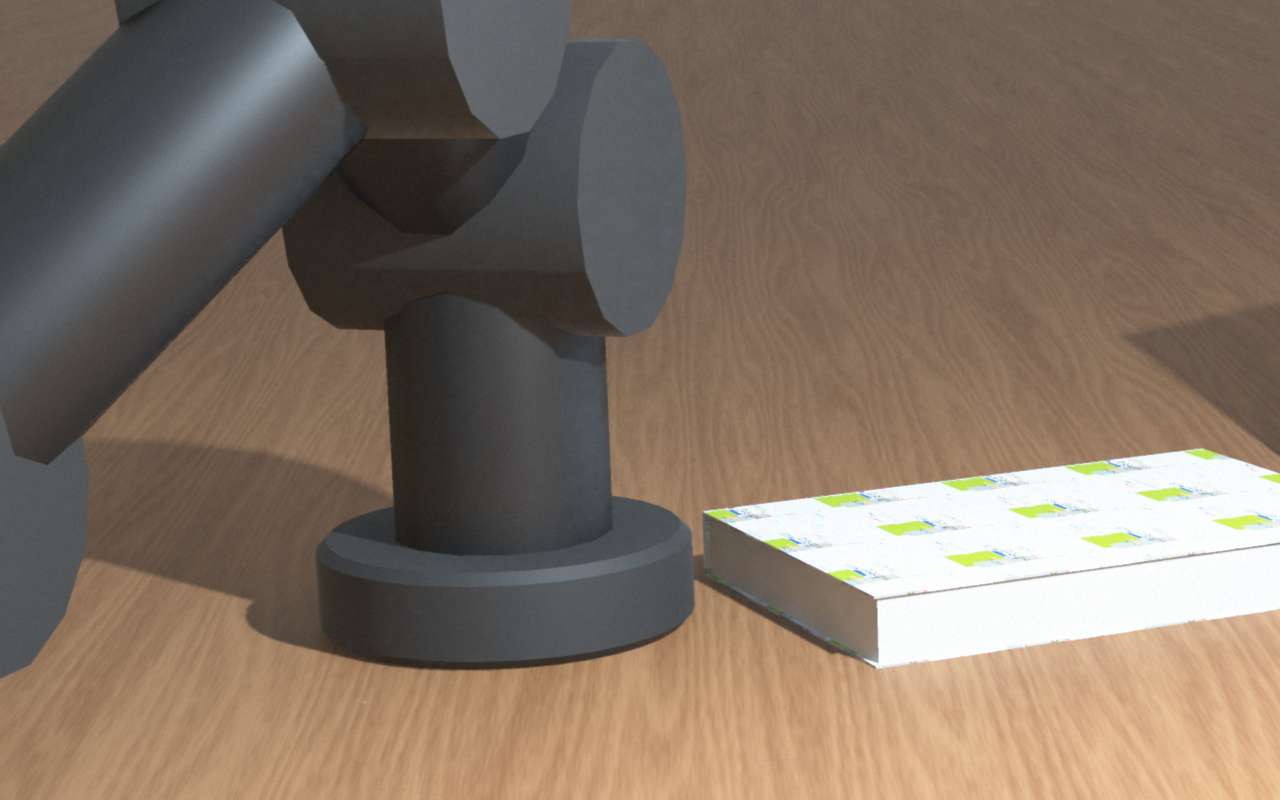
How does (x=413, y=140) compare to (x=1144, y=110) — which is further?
(x=1144, y=110)

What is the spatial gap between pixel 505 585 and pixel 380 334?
0.745 m

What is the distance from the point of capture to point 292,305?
1953 mm

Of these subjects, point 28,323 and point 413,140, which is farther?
point 413,140

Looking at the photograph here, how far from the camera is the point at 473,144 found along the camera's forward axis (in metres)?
1.063

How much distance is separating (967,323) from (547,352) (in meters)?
0.706

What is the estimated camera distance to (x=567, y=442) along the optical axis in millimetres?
1131

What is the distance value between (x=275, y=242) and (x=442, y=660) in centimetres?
117.0

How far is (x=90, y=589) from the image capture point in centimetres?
124.9

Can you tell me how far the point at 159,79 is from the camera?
3.219 ft

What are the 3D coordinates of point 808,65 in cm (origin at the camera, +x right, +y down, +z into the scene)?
(18.9, -37.5, 354.3)

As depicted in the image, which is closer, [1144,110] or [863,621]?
[863,621]

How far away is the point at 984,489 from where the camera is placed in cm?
124.6

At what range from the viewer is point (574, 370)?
1.129 metres

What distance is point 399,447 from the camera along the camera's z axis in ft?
3.750

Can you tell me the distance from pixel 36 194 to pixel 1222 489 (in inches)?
19.55

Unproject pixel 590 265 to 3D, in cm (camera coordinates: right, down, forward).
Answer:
(-1.7, -4.6, 108.8)
